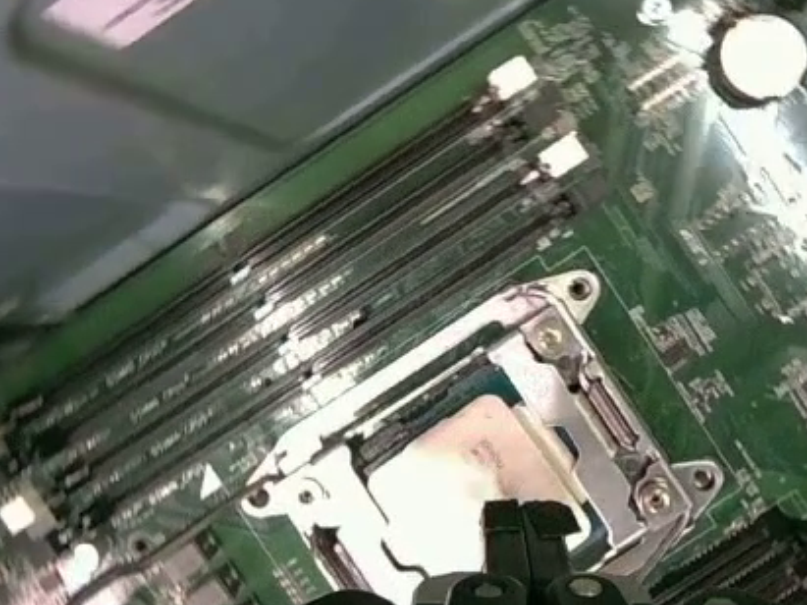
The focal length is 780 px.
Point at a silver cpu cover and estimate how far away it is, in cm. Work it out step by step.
Position in the image: (503, 407)
Edge pixels: (334, 582), (622, 398)
Span in the image = √((622 - 334)² + (582 - 398)²) = 342 px
Physical span ≈ 8.3 cm
Depth = focal length · physical span / span in the image = 780 · 8.3 / 342 = 18.9 cm
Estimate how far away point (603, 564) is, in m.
0.19
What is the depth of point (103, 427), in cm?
19.0
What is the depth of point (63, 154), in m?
0.11
